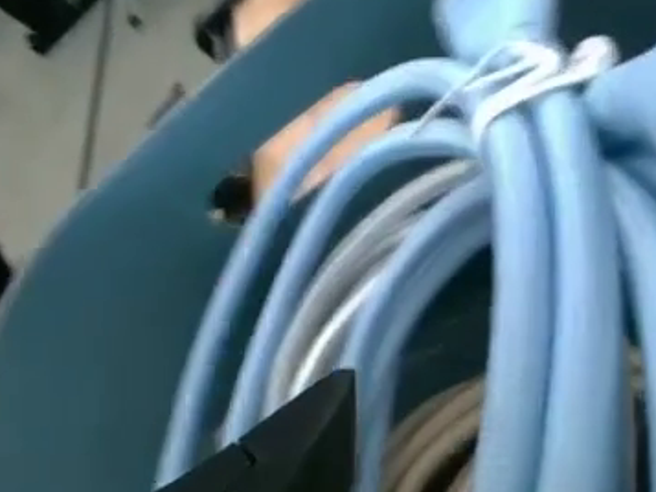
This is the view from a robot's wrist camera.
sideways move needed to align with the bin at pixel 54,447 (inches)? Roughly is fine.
left: 4 in
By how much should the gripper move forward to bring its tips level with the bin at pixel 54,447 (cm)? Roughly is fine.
about 4 cm
